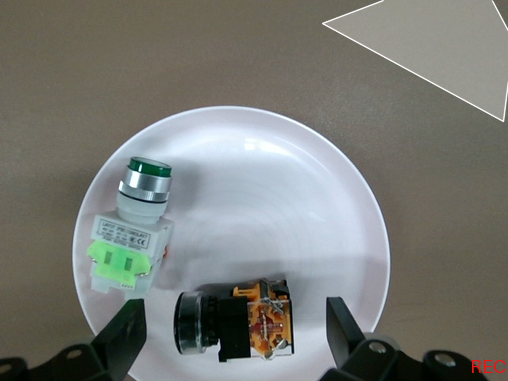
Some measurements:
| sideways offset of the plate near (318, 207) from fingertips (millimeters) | 49 to the right |
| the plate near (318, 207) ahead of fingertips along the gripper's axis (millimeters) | 28 |
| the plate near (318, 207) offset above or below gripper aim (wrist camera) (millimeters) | 48 up |
